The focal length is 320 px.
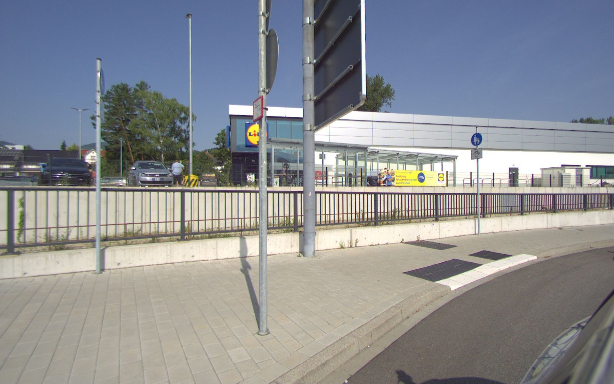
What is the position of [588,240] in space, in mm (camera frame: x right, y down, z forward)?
(8113, 1419, 9020)

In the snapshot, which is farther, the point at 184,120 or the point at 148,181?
the point at 184,120

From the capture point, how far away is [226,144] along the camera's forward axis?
28.0m

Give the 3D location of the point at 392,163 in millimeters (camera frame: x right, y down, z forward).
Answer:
(8489, -2313, 29987)

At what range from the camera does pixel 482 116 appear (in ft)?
104

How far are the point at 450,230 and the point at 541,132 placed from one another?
32015 mm

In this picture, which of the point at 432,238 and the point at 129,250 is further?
the point at 129,250

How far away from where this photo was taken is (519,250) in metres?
7.75

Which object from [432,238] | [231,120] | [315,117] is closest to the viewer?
[315,117]

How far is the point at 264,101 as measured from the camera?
308 cm

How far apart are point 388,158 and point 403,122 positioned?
3643 millimetres

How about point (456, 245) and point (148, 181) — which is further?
point (148, 181)

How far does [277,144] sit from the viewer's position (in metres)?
17.4

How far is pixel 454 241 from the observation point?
878 centimetres

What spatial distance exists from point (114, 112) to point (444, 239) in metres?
77.6

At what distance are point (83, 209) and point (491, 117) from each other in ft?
114

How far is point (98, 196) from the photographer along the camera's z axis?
12810 mm

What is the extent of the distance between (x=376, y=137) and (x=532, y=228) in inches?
734

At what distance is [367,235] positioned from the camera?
26.5 feet

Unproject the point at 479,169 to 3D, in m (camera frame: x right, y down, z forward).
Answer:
(17.76, -1.84, 31.91)

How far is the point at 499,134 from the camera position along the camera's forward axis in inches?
1270

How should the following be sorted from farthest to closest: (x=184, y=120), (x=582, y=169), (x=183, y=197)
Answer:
(x=184, y=120)
(x=582, y=169)
(x=183, y=197)

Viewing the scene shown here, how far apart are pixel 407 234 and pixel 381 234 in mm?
950
